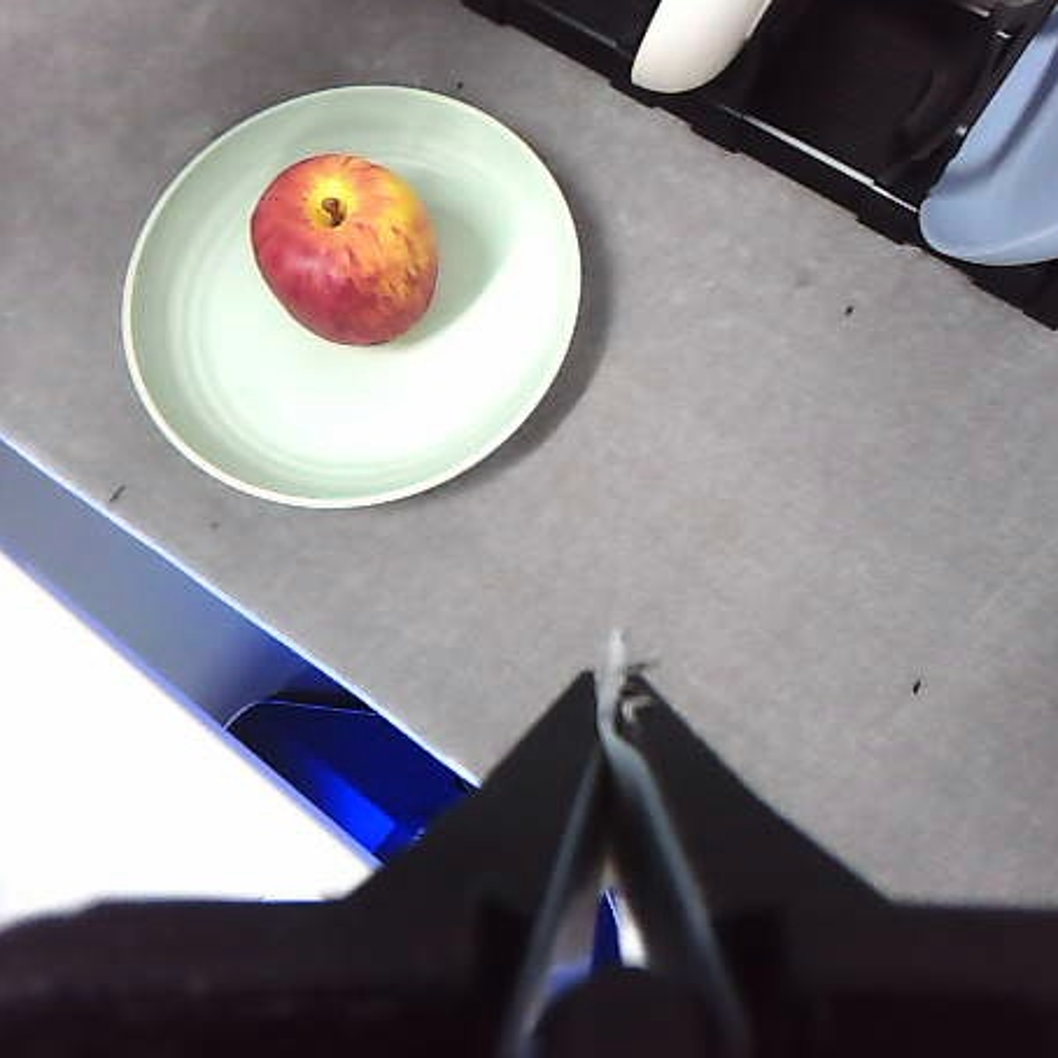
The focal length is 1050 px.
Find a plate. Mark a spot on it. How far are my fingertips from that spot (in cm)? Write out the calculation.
Where the fingertips would meet: at (611, 698), depth ≈ 13.4 cm
Plate: at (231, 395), depth ≈ 46.2 cm
Ahead = object depth - fingertip depth = 46.2 - 13.4 = 32.8 cm
Right of the fingertips ≈ -16.7 cm
Down from the fingertips ≈ -7.0 cm
Straight-line distance = √(ahead² + right² + down²) = √(32.8² + (-16.7)² + (-7.0)²) = 37.5 cm
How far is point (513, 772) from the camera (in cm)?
9.9
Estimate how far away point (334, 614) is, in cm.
44.0
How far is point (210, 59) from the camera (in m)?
0.520
